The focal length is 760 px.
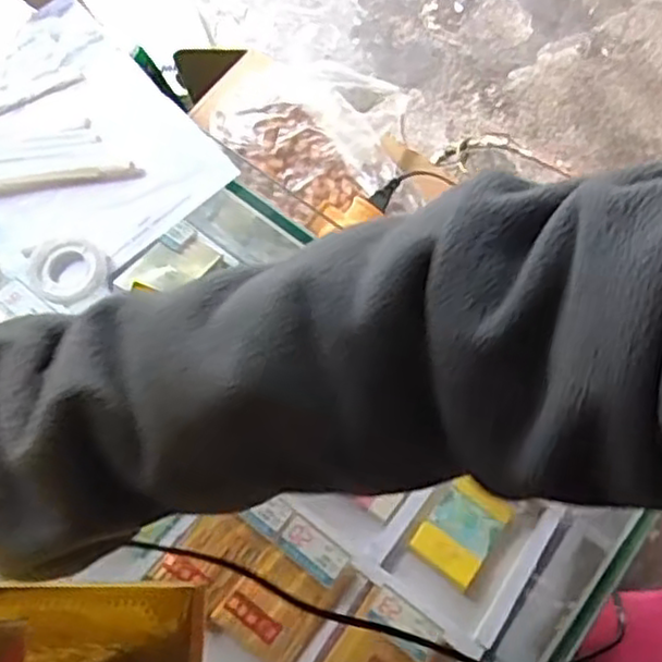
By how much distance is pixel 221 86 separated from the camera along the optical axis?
774 millimetres

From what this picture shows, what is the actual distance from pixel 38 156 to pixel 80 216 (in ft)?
0.169

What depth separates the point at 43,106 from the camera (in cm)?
53.4

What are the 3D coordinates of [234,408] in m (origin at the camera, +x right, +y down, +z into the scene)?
(-0.036, 0.029, 0.290)

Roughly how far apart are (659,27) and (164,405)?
1.488 meters

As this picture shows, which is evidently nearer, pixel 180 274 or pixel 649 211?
pixel 649 211

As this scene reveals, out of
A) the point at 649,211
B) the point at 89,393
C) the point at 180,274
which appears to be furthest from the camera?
the point at 180,274

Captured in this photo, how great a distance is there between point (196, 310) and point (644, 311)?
0.178m

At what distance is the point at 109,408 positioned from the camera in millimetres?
305

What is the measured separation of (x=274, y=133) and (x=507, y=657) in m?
0.501

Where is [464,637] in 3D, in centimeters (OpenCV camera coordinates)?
(9.9, 22.6, 57.2)

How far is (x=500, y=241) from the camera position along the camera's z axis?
27.0 centimetres

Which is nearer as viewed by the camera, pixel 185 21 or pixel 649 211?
pixel 649 211

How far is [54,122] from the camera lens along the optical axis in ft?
1.733

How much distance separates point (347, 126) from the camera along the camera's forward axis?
2.425 feet

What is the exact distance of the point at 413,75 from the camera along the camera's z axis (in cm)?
145.6

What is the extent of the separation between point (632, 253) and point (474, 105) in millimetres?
1295

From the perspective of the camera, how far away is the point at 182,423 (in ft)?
0.956

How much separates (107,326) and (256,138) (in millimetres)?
450

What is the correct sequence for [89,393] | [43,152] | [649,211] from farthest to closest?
[43,152]
[89,393]
[649,211]

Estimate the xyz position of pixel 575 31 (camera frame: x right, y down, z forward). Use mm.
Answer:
(493, -607, 1461)

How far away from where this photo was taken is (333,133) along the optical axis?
73.4 centimetres
